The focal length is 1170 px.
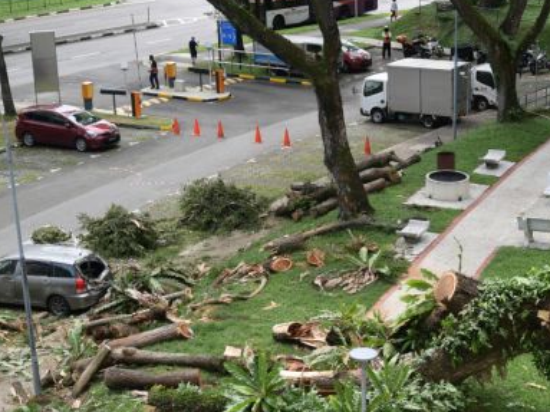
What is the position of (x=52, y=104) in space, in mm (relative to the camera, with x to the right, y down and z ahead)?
(-7915, -3620, 43504)

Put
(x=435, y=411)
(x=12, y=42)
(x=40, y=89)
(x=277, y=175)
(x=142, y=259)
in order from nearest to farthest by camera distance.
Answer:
(x=435, y=411), (x=142, y=259), (x=277, y=175), (x=40, y=89), (x=12, y=42)

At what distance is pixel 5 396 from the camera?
70.1ft

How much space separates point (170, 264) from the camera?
26.8m

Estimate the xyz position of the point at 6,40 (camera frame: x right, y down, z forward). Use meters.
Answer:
(-12.79, -7.87, 58.70)

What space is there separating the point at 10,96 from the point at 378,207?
17018 mm

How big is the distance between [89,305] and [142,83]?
988 inches

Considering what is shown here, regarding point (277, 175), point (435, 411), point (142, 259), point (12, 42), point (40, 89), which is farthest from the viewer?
point (12, 42)

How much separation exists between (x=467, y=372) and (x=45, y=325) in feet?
34.9

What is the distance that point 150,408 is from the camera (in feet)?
59.4

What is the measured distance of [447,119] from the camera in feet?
133

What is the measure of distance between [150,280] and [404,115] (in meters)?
18.2

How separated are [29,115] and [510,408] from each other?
25.0 m

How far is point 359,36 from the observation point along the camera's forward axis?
59237 millimetres

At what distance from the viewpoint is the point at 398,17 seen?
209 ft

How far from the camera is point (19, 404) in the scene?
20.7m

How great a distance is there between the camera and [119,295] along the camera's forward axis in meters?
24.7

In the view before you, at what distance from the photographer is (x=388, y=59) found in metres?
52.9

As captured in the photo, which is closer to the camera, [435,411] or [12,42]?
[435,411]

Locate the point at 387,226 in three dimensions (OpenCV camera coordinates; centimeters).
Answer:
(267, 48, 2793)

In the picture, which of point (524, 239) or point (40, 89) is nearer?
point (524, 239)

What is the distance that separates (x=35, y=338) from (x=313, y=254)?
6421 mm

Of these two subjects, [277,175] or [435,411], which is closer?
[435,411]
